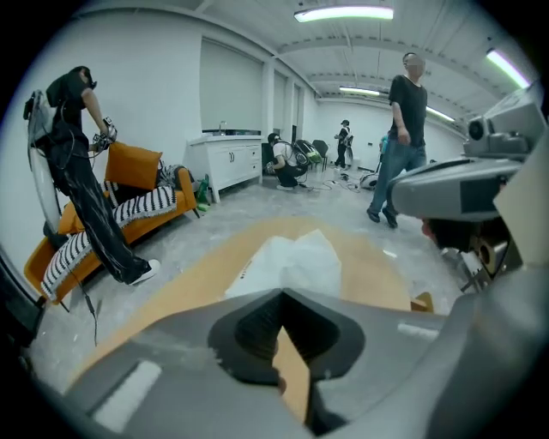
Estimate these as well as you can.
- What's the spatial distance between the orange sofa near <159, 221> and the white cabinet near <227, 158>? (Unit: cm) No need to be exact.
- approx 106 cm
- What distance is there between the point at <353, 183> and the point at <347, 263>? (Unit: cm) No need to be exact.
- About 284 cm.
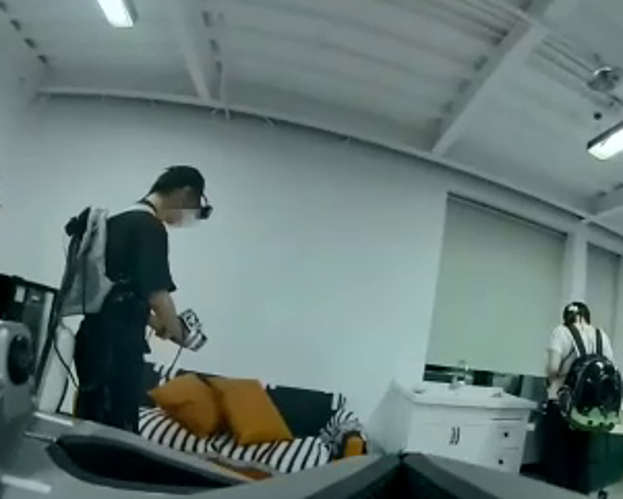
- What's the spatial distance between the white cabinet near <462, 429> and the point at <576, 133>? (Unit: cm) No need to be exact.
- approx 236 cm
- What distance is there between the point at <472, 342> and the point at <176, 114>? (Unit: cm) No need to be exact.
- About 325 cm.
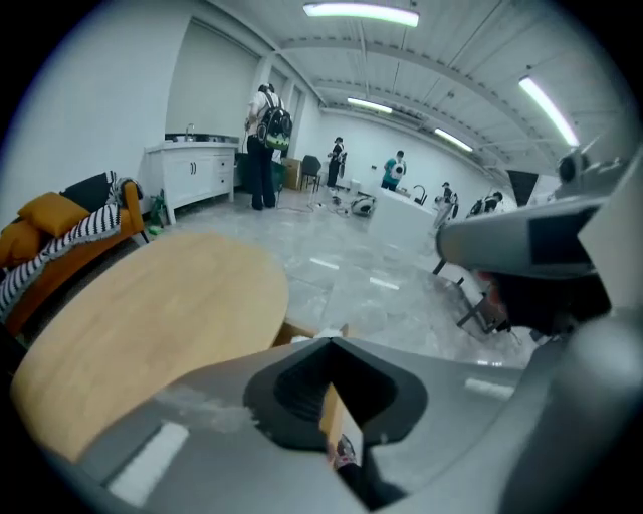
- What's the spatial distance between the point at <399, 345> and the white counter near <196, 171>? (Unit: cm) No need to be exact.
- approx 231 cm
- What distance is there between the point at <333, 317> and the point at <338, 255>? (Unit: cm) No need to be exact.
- About 65 cm.
